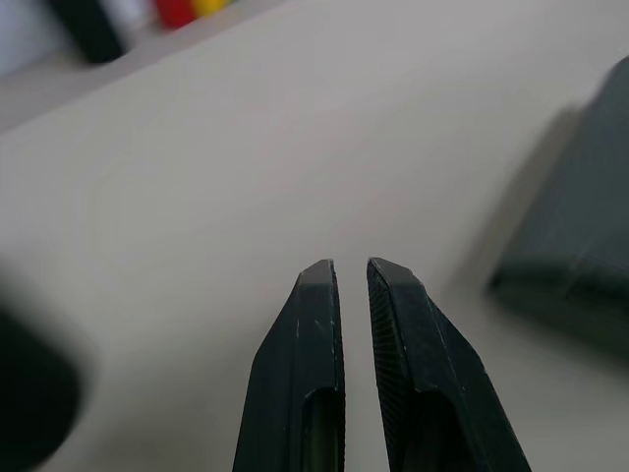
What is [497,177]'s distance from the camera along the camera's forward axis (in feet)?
0.604

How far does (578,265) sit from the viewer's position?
114mm

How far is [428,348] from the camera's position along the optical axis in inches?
2.50

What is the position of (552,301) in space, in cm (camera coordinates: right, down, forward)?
(8.0, 2.1, 13.1)

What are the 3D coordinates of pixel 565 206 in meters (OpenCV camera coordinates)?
(0.082, -0.011, 0.127)

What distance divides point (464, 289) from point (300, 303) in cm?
9.6

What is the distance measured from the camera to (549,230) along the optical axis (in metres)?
0.122

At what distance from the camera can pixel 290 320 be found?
0.071 metres

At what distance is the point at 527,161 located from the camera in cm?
18.7

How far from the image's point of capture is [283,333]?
0.069 m

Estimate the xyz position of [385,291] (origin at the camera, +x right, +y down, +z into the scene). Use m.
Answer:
(0.014, 0.011, 0.077)

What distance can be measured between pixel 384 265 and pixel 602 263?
7.1 cm

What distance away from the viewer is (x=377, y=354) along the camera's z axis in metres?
0.083

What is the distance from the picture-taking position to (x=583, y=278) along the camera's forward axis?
115 mm

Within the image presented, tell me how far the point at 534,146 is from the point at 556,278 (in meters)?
0.099
